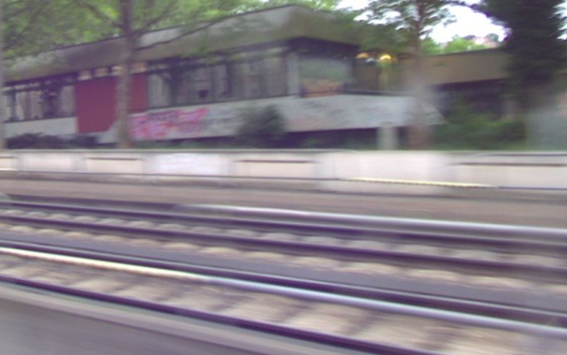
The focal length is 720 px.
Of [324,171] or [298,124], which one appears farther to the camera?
[298,124]

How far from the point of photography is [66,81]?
116 feet

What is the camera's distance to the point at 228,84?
1481 inches

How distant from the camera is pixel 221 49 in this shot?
1164 inches

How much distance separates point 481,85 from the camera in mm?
39729

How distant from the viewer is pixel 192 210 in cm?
1227

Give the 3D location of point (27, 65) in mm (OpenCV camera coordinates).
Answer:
(-13224, -5666, 35590)

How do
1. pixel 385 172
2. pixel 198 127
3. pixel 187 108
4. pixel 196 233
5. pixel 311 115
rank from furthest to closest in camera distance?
pixel 187 108 > pixel 198 127 > pixel 311 115 > pixel 385 172 > pixel 196 233

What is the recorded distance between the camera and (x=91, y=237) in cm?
1000

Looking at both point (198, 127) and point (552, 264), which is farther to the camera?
point (198, 127)

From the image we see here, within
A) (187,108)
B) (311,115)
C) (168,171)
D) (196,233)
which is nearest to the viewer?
(196,233)

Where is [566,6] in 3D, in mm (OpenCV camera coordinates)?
(8506, -5203, 24642)

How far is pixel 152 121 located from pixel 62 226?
1984 cm

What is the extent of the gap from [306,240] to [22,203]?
702 centimetres

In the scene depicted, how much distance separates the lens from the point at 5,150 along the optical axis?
1804 centimetres

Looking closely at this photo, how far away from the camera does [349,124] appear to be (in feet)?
85.2

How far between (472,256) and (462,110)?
20.9m

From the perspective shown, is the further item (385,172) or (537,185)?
(385,172)

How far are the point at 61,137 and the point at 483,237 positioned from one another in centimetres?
2904

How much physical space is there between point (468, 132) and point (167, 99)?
42.8 feet

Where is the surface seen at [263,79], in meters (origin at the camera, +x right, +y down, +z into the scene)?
(-1.02, -4.77, 36.72)

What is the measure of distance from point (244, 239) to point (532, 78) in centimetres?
2187

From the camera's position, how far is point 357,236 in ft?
34.0
